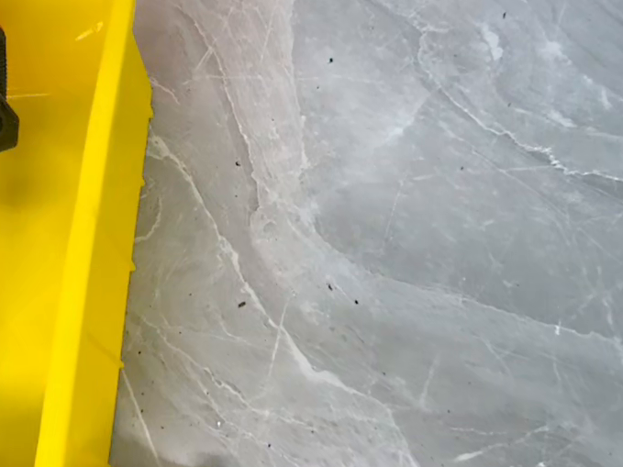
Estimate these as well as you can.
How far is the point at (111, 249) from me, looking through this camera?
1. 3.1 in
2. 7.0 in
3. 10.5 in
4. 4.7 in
3.
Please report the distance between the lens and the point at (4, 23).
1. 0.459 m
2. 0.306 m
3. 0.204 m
2.
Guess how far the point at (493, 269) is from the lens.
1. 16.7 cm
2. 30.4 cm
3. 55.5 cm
2.
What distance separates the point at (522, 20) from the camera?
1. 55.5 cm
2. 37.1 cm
2.
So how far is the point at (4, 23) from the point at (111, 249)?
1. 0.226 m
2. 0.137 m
2.
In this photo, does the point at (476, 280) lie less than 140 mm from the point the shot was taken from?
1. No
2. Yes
1.
